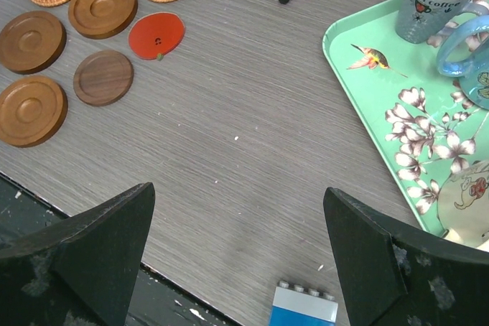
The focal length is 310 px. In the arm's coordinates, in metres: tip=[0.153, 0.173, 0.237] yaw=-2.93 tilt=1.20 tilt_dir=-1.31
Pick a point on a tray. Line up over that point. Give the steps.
Tray: at (434, 133)
Where the gripper would land: (263, 232)
Error right in the image ~ 0.210 m
Error up in the image ~ 0.116 m
Image right, in the arm's axes = (cos(yaw), sin(yaw)) = (cos(-2.93), sin(-2.93)) = (-0.978, -0.210)
Image up, in the arm's axes = (-sin(yaw), cos(yaw)) = (0.210, -0.978)
Move = error right * image right + error up * image up = 0.210 * (-0.978, -0.210) + 0.116 * (0.210, -0.978) = (-0.181, -0.158) m
Goal = tip + move = (0.153, 0.173) + (-0.181, -0.158) = (-0.028, 0.015) m
Distance to move = sqrt((-0.181)**2 + (-0.158)**2) = 0.240 m
Already lined up (within 0.02 m)? 0.240 >= 0.02, so no
